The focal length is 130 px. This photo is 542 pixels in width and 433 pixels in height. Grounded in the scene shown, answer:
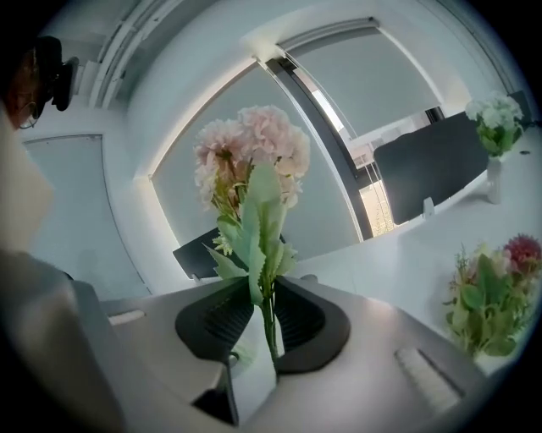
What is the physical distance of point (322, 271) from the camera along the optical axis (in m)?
0.341

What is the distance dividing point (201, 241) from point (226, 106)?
27.95 inches

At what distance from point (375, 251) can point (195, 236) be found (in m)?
1.009

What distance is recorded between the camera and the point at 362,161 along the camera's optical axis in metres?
0.515

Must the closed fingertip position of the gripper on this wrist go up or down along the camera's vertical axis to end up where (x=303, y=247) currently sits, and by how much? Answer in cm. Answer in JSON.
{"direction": "down", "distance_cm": 11.2}

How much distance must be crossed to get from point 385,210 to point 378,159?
43.0 centimetres

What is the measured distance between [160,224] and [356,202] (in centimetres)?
141.8

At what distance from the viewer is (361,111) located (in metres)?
0.389

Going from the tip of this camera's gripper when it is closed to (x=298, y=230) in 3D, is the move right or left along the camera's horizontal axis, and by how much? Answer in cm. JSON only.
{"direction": "right", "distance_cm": 14.6}

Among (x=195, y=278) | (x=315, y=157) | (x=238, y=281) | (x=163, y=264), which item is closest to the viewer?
(x=238, y=281)

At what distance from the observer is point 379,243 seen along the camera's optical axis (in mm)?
298

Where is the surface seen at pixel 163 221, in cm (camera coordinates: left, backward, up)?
(92.8, -94.2, -6.7)

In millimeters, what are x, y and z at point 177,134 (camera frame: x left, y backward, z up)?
(634, -689, 547)

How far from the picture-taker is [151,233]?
82.2cm

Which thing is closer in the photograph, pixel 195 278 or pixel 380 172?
pixel 380 172

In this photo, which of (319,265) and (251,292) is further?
(319,265)

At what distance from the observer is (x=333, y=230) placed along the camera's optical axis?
1.760 feet

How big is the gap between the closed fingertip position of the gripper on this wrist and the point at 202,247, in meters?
0.597

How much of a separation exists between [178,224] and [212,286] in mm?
1070

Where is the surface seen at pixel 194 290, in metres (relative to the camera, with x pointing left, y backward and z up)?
(0.047, -0.066, -0.048)

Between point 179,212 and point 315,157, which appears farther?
point 179,212

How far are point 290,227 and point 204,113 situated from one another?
2.659 feet

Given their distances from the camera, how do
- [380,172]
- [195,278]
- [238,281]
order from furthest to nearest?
[195,278] → [380,172] → [238,281]

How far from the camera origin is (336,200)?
1.651 ft

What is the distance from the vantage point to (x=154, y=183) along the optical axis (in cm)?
90.3

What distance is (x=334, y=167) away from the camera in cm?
51.7

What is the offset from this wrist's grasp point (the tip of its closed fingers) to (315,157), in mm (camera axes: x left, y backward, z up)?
(-200, -381, 286)
